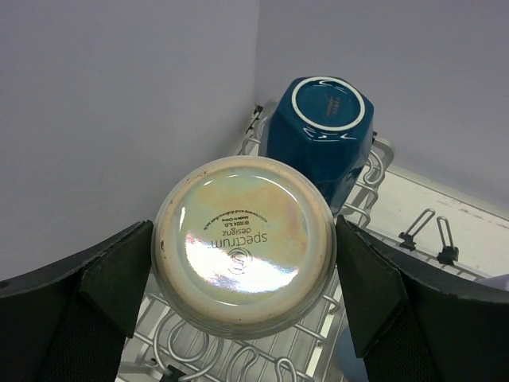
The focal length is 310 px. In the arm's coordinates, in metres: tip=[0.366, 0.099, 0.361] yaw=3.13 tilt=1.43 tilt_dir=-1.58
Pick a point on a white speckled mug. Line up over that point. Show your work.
White speckled mug: at (242, 247)
Spot straight below the gripper: (242, 244)
Error right in the picture ~ 0.001 m
Error up in the picture ~ -0.006 m
Picture right, in the arm's axes = (cos(yaw), sin(yaw)) = (cos(3.13), sin(3.13)) = (-1.000, 0.012)
Picture up, in the arm's axes = (-sin(yaw), cos(yaw)) = (-0.012, -1.000)
Move = error right * picture right + error up * picture up = 0.001 * (-1.000, 0.012) + (-0.006) * (-0.012, -1.000) = (-0.001, 0.006) m
Goal = tip + move = (0.366, 0.099) + (-0.001, 0.006) = (0.365, 0.105) m
Distance to move = sqrt((-0.001)**2 + 0.006**2) = 0.006 m
Lined up before the move (within 0.02 m)? 0.006 < 0.02, so yes
